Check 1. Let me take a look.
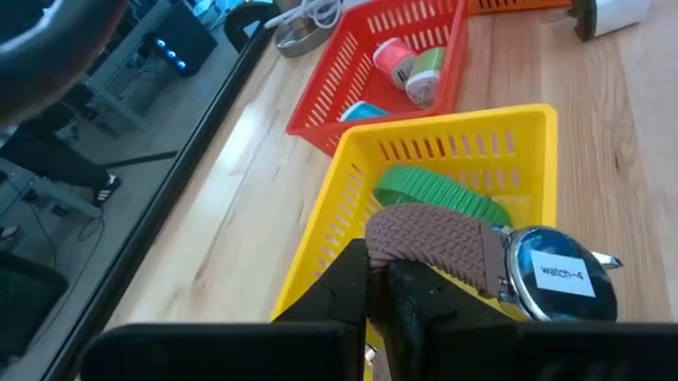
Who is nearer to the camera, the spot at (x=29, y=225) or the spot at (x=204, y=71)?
the spot at (x=29, y=225)
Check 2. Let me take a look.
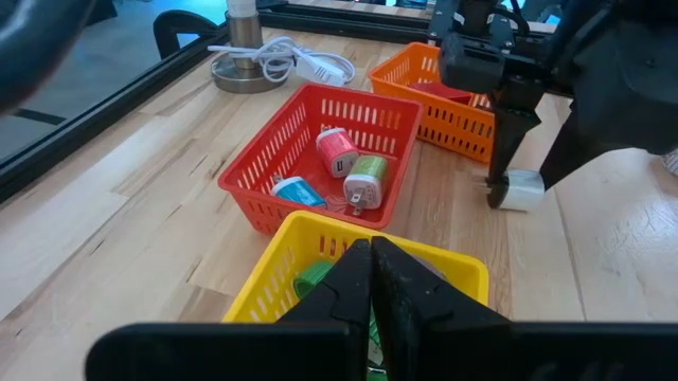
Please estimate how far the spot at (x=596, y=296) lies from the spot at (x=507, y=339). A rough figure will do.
around 25 cm
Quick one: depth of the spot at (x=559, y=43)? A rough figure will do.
around 21 cm
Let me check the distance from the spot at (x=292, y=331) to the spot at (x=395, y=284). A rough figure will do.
around 4 cm
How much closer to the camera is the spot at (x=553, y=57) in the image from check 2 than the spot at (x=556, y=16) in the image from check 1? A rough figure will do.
5 cm
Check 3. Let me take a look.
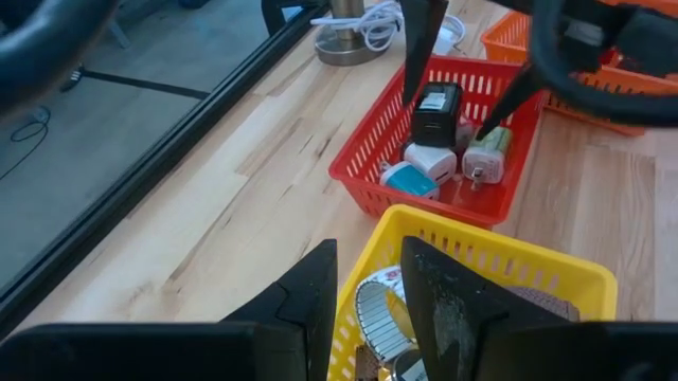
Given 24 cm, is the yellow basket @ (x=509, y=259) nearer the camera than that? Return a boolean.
true
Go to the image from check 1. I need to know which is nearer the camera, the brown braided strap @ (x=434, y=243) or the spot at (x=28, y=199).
the brown braided strap @ (x=434, y=243)
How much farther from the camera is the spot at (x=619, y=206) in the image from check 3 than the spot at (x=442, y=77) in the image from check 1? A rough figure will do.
4 cm
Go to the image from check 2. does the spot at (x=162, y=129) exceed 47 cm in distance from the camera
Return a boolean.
false
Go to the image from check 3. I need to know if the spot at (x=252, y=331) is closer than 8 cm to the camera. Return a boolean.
true
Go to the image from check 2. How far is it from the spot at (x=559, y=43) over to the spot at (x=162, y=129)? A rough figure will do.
around 36 cm
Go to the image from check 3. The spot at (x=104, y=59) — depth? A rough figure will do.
around 272 cm
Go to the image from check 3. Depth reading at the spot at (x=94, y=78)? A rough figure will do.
around 253 cm
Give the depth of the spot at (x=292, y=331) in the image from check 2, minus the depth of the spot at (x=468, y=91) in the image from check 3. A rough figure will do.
-26 cm
